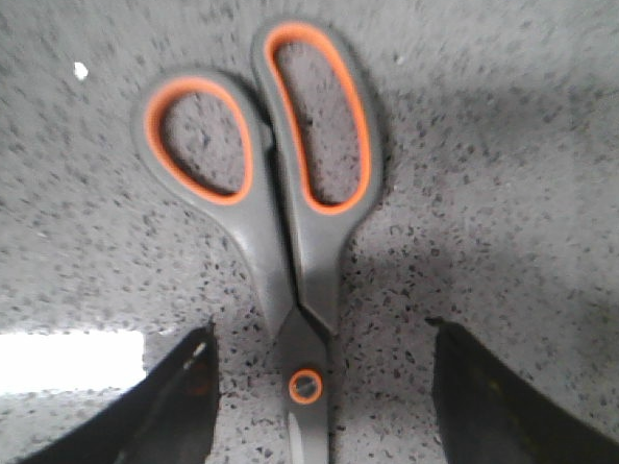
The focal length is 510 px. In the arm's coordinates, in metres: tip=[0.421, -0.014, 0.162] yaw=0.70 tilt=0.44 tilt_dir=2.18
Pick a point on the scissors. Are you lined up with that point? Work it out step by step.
Scissors: at (293, 260)
Going straight down, the gripper lands at: (323, 332)
Gap right in the image ≈ -0.010 m
Gap up in the image ≈ 0.024 m
Image right, in the arm's axes = (cos(yaw), sin(yaw)) = (cos(0.70), sin(0.70)) = (0.765, 0.644)
Image up, in the arm's axes = (-sin(yaw), cos(yaw)) = (-0.644, 0.765)
Move = gap right × image right + gap up × image up = -0.010 × (0.765, 0.644) + 0.024 × (-0.644, 0.765) = (-0.023, 0.012) m
Target = tip + move = (0.421, -0.014) + (-0.023, 0.012) = (0.398, -0.002) m
Length of the move = √((-0.023)² + 0.012²) = 0.026 m
Lined up (within 0.02 m)? 0.026 ≥ 0.02, so no
